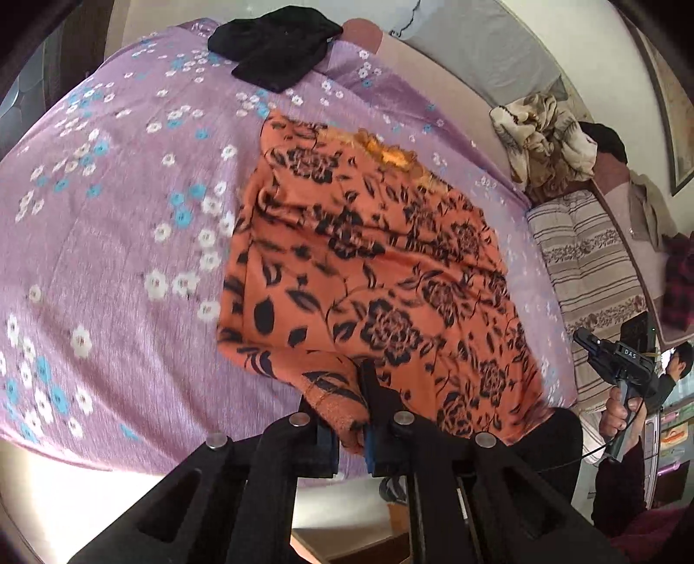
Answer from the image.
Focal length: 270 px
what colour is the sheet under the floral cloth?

Purple with white and blue flowers

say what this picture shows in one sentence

A wide-angle view of a black gripper pinching the edge of an orange cloth with a dark floral print, which is lying on a bed with a flowered sheet.

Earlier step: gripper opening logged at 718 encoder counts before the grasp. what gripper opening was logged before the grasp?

The gripper opening was logged at 718 encoder counts.

Along the viewing direction, how far away is pixel (177,377)? Report lengths in centimeters. Number only.

15.6

The crumpled beige cloth @ (542,135) is how far from the camera? Report lengths in centimeters. Number only.

61.4

I want to know how far pixel (501,306) is from the camera. Report lengths in centimeters. Number only.

39.1

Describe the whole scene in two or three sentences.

A black two-jaw gripper holds the near edge of an orange floral cloth spread on a purple sheet with white and blue flowers. A black garment lies at the far side of the bed, with a crumpled beige cloth and a striped patterned cushion or fabric off to the right. At the right edge a hand holds another black handheld device, and a second person is partly visible behind it.

